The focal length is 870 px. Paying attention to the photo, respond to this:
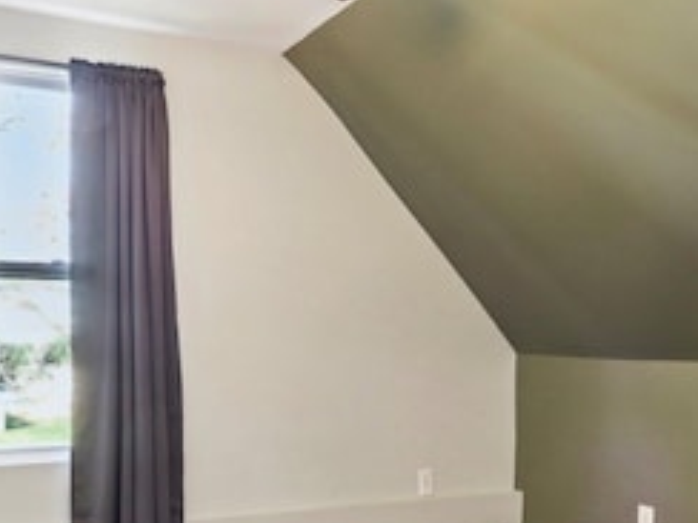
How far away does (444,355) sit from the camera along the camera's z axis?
14.7ft

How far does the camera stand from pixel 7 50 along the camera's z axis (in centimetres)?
343

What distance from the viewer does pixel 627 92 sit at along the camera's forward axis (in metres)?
2.93

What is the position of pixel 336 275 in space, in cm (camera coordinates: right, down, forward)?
(-7, 8, 415)

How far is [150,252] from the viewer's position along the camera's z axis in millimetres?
3516

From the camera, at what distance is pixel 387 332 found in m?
4.29

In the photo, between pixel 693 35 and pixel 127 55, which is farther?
pixel 127 55

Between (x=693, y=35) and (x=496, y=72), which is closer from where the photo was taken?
(x=693, y=35)

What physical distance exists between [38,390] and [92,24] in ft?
4.93

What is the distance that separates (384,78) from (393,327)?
123cm

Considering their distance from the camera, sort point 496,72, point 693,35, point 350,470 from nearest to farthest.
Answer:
1. point 693,35
2. point 496,72
3. point 350,470

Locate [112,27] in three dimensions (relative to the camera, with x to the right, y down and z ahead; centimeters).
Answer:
(-97, -94, 363)

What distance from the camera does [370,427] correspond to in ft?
13.8

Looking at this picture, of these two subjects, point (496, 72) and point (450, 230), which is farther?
point (450, 230)

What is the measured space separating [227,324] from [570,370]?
5.80ft

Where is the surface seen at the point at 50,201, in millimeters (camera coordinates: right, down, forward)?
(-1224, -234, 3526)

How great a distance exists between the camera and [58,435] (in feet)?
11.3

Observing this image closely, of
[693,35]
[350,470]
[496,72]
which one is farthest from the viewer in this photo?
[350,470]

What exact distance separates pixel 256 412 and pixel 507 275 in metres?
1.37

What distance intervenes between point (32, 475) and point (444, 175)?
217 cm

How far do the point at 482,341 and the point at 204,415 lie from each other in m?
1.62

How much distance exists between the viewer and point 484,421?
4.56 meters

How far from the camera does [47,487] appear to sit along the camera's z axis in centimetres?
333
